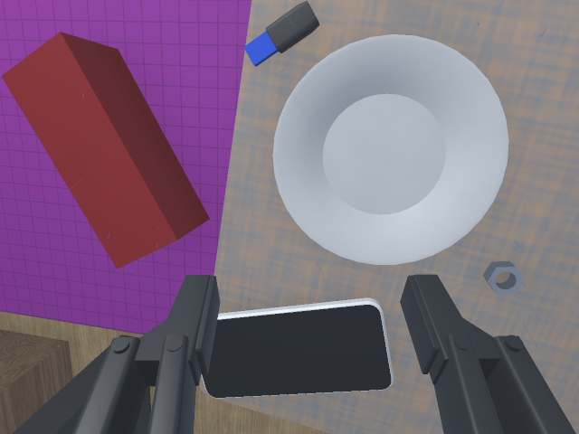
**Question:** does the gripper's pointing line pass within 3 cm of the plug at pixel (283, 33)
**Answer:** nope

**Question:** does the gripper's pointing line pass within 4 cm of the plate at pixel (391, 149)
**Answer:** nope

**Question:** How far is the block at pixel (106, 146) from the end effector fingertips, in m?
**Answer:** 0.163 m

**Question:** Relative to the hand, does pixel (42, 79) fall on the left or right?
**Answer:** left

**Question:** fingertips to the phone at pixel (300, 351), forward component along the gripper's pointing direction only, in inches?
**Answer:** 2.7 in

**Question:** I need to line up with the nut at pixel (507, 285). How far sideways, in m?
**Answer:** right by 0.139 m

